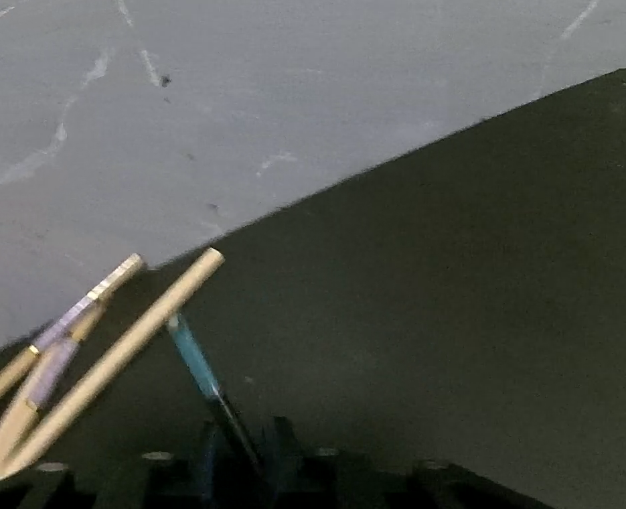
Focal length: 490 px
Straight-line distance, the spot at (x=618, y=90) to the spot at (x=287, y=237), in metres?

Estimated: 0.237 metres.

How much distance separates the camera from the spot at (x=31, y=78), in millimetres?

Estimated at 154 millimetres.

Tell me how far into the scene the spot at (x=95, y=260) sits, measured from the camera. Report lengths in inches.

About 8.5 inches.

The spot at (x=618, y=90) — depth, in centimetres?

Its depth is about 26.4 centimetres.

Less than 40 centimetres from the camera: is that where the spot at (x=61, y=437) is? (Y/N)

Y

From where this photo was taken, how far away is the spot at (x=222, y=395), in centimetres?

Roughly 17.8 centimetres from the viewpoint.

